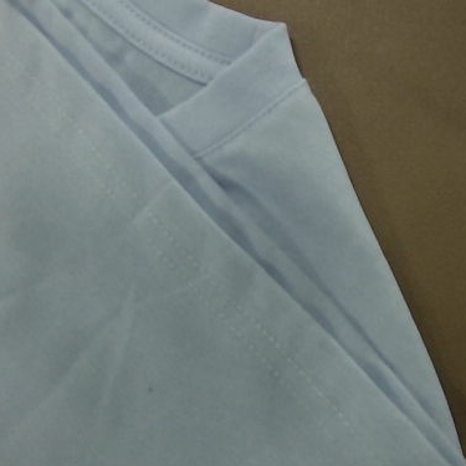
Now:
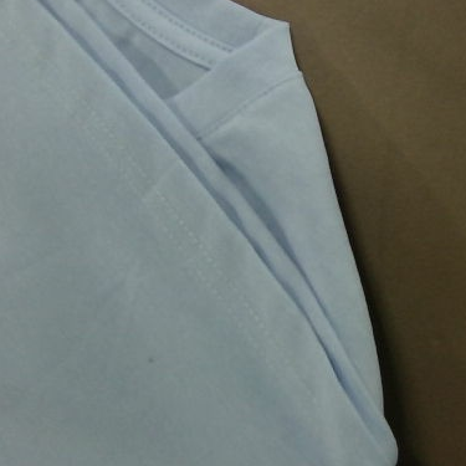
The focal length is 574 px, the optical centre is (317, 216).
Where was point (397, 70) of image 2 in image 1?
out of view
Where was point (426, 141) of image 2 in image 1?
out of view
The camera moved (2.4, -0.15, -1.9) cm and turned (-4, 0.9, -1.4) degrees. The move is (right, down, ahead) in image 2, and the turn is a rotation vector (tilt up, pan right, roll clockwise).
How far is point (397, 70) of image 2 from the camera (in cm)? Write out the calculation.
Same point in image 1: out of view, so can't triangulate
Depth by eye ~ 18.2 cm
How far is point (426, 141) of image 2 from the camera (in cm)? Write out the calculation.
Same point in image 1: out of view, so can't triangulate
Depth by eye ~ 18.0 cm
